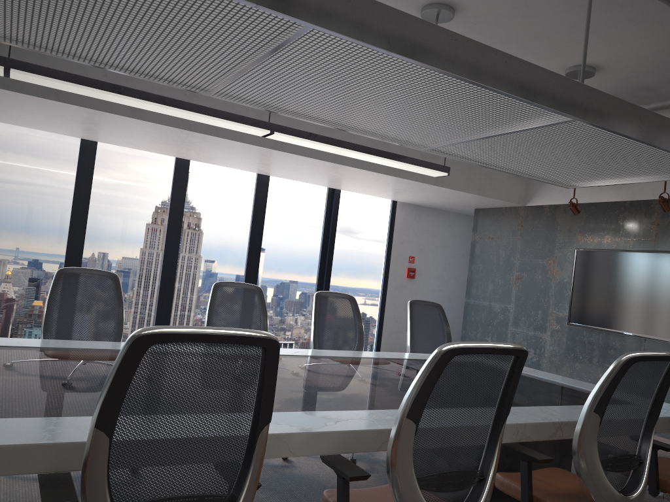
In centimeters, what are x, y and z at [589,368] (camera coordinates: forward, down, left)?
(691, 140, -303)

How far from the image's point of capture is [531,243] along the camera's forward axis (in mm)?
7879

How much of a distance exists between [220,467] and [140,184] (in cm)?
629

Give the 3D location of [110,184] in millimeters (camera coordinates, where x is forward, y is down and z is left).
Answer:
(7193, -831, 2786)

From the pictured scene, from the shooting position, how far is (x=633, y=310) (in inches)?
251

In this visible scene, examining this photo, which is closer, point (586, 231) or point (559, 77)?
point (559, 77)

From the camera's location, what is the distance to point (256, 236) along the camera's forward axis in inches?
321

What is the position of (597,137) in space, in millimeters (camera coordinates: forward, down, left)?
(3484, -682, -1577)

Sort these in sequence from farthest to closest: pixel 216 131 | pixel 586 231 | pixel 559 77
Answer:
pixel 586 231 → pixel 216 131 → pixel 559 77

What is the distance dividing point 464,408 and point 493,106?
1.76m

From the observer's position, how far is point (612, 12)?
404cm

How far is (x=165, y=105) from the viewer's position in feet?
14.9

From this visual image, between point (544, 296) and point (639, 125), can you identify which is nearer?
point (639, 125)

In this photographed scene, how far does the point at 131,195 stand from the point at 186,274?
123cm

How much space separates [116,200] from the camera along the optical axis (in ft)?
23.7

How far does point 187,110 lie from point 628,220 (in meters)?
5.07

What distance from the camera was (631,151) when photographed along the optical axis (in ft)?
12.2

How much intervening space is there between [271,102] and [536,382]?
99.8 inches

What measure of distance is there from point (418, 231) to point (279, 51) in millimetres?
7003

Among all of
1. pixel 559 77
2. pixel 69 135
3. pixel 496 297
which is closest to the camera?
pixel 559 77

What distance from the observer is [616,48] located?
461 cm

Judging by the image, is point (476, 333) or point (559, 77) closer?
point (559, 77)

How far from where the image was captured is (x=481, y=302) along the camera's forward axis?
337 inches
